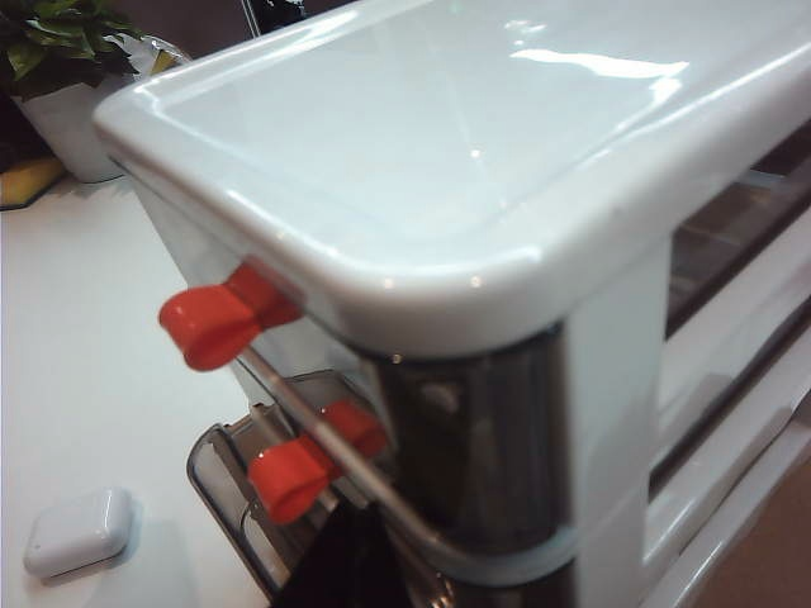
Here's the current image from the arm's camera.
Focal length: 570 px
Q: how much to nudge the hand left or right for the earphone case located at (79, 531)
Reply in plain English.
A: The off-center distance of the earphone case located at (79, 531) from the gripper centerline is 18cm to the left.
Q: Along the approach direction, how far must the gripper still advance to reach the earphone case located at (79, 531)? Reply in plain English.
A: Looking down the gripper's axis, the fingertips are behind the earphone case located at (79, 531) by 14cm.
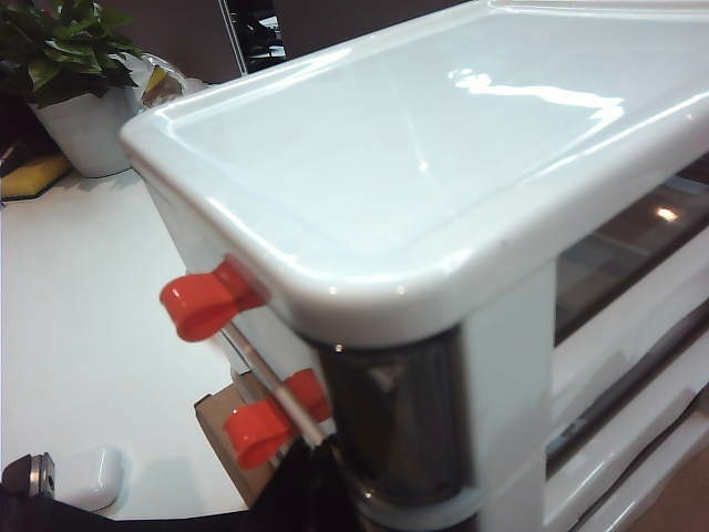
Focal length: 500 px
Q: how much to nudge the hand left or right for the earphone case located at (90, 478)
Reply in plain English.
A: The off-center distance of the earphone case located at (90, 478) from the gripper centerline is 17cm to the left.
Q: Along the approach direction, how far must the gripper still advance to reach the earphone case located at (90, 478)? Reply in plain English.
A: Looking down the gripper's axis, the fingertips are behind the earphone case located at (90, 478) by 14cm.
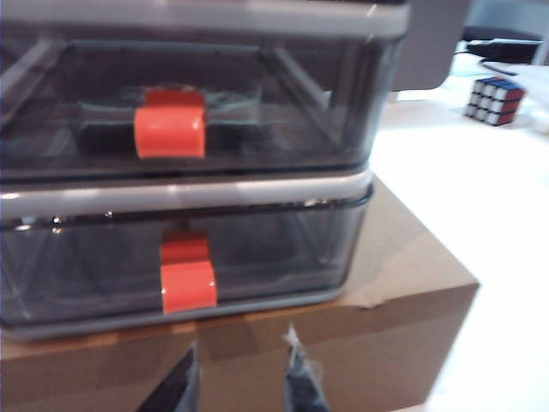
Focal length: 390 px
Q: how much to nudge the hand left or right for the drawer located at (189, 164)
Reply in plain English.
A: The off-center distance of the drawer located at (189, 164) from the gripper centerline is 2cm to the left.
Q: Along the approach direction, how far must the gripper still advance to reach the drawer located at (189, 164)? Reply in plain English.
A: Looking down the gripper's axis, the fingertips are behind the drawer located at (189, 164) by 5cm.
